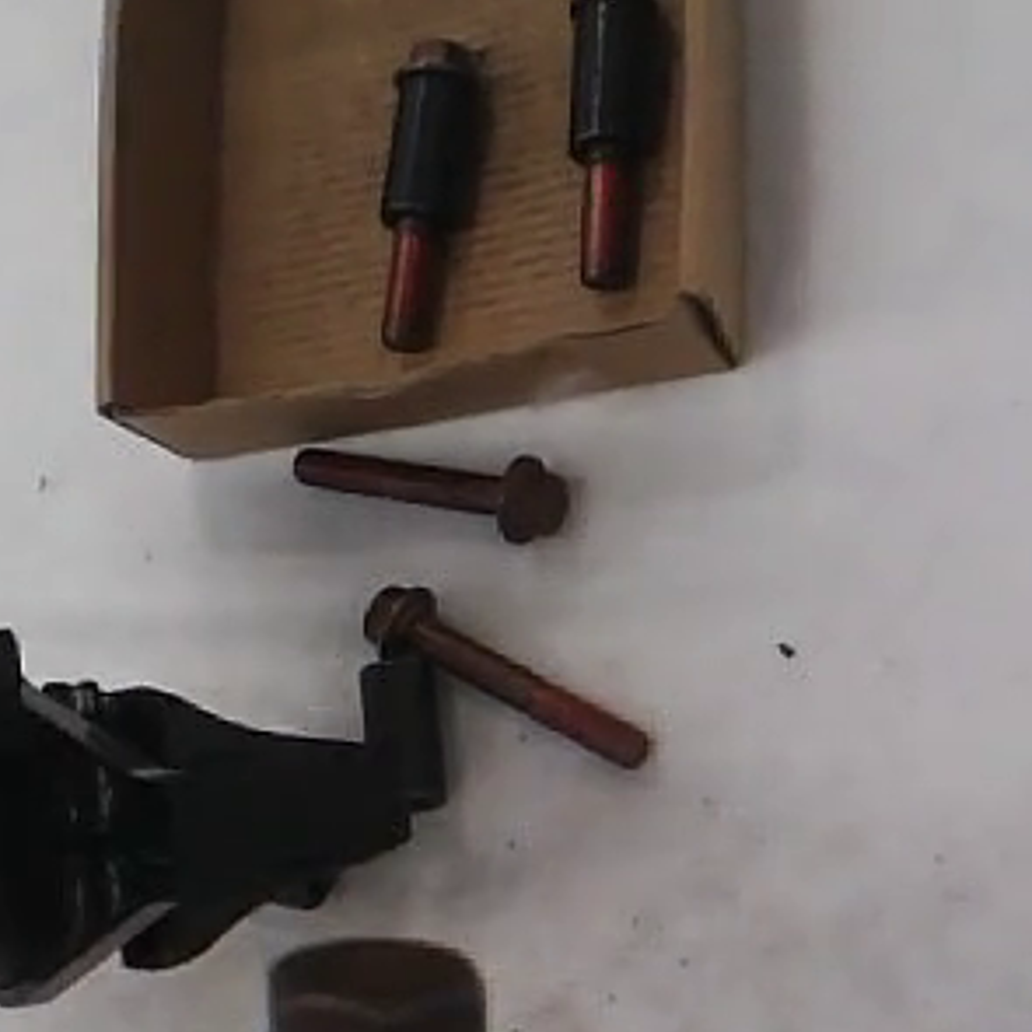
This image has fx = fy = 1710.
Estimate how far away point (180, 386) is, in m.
0.437
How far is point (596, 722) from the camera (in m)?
0.378
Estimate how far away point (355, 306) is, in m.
0.432
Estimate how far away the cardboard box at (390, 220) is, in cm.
41.9
